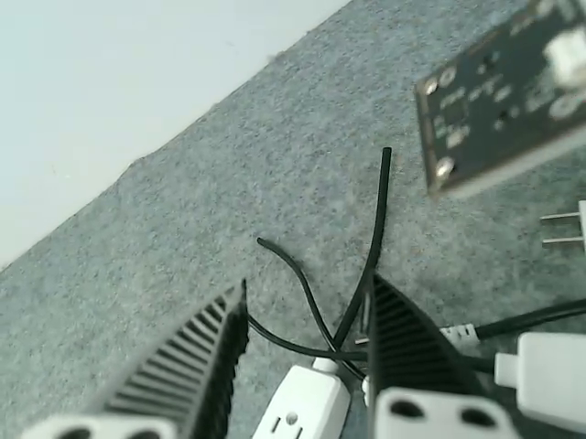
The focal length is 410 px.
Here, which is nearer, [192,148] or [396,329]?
[396,329]

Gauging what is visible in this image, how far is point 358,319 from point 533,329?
7.7 centimetres

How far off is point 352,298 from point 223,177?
0.592 ft

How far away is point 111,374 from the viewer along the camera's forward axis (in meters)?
0.28

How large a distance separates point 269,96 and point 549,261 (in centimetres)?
28.3

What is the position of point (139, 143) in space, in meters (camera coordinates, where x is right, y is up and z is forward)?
(-0.158, 0.081, 0.434)

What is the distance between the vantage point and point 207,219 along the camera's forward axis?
328mm

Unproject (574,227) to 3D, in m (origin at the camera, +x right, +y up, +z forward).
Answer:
(0.126, -0.003, 0.184)

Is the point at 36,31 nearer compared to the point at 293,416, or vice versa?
the point at 293,416

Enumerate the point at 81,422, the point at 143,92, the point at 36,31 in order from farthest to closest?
1. the point at 143,92
2. the point at 36,31
3. the point at 81,422

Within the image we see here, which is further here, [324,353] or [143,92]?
[143,92]

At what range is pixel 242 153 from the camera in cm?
35.8

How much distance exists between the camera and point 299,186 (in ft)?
0.97

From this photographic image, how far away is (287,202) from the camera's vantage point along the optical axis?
292 millimetres

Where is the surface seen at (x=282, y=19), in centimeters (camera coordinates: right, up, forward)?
(-0.8, 19.8, 40.9)

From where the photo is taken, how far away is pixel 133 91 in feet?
1.32

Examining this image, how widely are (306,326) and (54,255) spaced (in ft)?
1.04

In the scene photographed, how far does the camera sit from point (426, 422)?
0.227 ft

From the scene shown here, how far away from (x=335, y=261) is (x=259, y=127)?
0.576 ft

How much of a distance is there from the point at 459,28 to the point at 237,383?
0.949 ft

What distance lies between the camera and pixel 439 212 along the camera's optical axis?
8.80 inches

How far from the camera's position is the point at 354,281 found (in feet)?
0.74

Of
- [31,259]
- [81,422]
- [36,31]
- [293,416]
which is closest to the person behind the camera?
[81,422]
